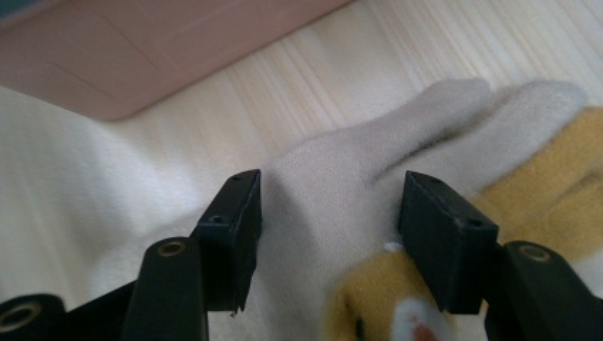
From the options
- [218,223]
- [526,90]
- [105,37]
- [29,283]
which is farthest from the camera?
[29,283]

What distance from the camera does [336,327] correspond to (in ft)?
0.30

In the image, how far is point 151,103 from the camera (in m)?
0.14

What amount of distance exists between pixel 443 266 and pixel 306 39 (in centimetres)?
12.0

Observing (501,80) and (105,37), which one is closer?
(105,37)

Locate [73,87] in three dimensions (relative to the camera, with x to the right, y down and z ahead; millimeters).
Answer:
(-78, -29, 106)

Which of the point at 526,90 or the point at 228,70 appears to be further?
the point at 228,70

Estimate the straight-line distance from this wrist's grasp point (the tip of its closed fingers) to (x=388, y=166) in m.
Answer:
0.03

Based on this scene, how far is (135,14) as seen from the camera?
0.09 metres

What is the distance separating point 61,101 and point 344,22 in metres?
0.12

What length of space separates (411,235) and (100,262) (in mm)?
132

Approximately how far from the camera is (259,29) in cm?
12.8

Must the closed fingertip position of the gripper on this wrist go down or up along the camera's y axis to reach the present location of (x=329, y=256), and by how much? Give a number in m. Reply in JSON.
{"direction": "down", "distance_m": 0.019}

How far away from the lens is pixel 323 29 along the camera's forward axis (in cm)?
15.1

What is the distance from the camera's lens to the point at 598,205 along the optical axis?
0.10m

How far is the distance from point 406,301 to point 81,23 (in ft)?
0.38

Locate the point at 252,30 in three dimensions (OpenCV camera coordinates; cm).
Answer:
(-2.0, -5.8, 12.6)

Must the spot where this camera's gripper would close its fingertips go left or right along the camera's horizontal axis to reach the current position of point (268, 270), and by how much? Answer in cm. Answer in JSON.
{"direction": "left", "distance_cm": 2.0}

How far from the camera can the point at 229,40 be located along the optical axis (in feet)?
0.41

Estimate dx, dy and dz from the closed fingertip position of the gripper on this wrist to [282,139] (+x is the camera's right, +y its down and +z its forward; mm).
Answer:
(-17, -23, 30)

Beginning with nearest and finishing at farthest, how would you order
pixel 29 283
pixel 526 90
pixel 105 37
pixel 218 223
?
1. pixel 218 223
2. pixel 105 37
3. pixel 526 90
4. pixel 29 283

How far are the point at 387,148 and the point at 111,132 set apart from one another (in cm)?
12.7

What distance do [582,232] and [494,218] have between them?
0.094 ft

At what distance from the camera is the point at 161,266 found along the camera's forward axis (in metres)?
0.06

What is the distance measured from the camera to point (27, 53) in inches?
3.33

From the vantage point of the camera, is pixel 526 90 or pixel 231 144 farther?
pixel 231 144

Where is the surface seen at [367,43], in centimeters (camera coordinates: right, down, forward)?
(3.3, -6.2, 15.0)
